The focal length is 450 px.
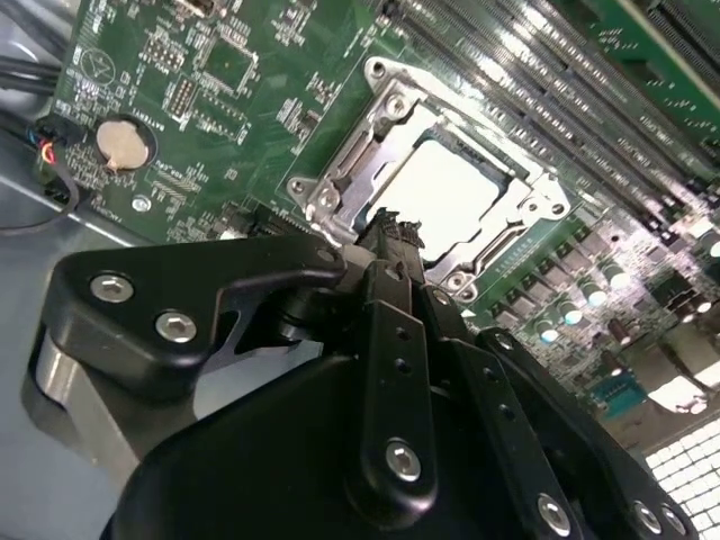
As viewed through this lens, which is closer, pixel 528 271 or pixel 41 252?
pixel 41 252

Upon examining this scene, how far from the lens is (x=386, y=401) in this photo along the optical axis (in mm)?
72

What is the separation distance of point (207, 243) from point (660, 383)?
212mm

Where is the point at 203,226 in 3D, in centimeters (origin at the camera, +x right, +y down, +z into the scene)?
(-6.9, -1.8, 19.8)

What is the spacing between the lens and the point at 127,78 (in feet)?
0.538

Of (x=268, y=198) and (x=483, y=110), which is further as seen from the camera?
(x=268, y=198)

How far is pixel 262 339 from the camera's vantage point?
105 mm

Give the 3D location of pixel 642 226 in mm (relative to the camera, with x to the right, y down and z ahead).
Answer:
(120, -17, 186)

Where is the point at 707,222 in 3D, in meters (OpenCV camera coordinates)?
(0.134, -0.018, 0.169)

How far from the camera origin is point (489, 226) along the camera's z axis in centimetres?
18.6

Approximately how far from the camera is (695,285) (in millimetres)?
203

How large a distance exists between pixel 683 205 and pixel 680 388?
0.088 m

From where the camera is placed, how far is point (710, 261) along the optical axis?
19.7cm

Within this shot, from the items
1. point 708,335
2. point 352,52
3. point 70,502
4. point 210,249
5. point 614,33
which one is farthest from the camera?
point 70,502

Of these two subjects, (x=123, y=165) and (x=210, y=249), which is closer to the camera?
(x=210, y=249)

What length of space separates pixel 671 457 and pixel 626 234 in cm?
11.1

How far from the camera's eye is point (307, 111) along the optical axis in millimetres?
168

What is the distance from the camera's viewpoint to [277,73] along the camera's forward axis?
0.161 metres

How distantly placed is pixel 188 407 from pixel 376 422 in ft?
0.099

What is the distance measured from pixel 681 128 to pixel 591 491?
14.3 centimetres

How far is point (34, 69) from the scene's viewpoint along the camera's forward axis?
173 millimetres

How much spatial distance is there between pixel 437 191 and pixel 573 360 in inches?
5.02

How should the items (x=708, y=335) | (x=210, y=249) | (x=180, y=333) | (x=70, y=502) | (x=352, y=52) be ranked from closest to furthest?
1. (x=180, y=333)
2. (x=210, y=249)
3. (x=352, y=52)
4. (x=708, y=335)
5. (x=70, y=502)
